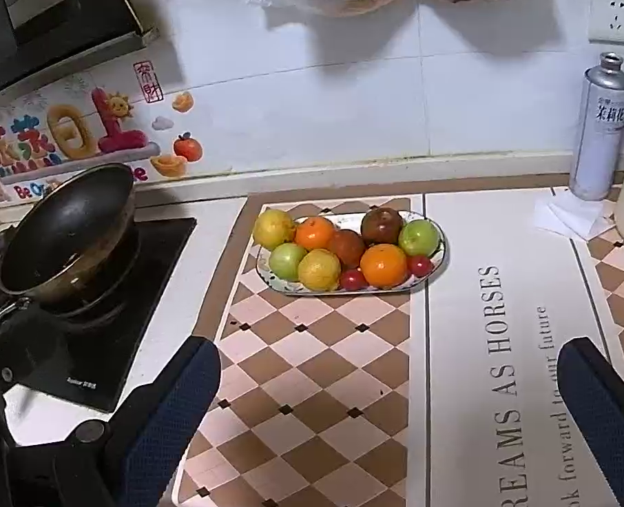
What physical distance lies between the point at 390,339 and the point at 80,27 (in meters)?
0.648

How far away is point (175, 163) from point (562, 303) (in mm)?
727

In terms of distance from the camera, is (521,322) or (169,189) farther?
(169,189)

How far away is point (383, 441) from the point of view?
43.4cm

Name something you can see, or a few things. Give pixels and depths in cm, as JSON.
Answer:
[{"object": "yellow lemon", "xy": [273, 229], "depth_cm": 61.9}, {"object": "oval patterned plate", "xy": [437, 263], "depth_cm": 56.2}, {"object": "spray can", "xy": [600, 125], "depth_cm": 50.0}]

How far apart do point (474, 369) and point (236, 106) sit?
0.556 m

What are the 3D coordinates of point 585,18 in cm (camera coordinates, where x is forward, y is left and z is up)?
(46.1, -39.4, 34.9)

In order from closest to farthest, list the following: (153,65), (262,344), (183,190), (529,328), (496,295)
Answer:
(529,328), (496,295), (262,344), (153,65), (183,190)

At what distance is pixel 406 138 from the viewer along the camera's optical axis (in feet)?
2.256

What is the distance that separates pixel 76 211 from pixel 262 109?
1.387ft

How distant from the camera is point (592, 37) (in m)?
0.477

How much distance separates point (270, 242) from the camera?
24.58 inches

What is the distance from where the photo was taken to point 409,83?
2.006ft

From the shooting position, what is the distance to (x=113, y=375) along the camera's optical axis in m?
0.577

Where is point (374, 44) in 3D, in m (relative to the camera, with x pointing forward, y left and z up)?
(0.575, -0.085, 0.311)

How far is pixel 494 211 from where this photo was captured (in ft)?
2.078

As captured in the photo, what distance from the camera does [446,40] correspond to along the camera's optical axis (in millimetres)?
547

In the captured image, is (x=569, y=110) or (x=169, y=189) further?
(x=169, y=189)
